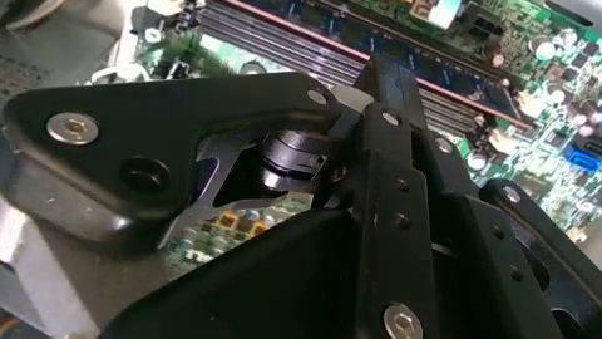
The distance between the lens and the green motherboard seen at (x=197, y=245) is twenty-seven centimetres.
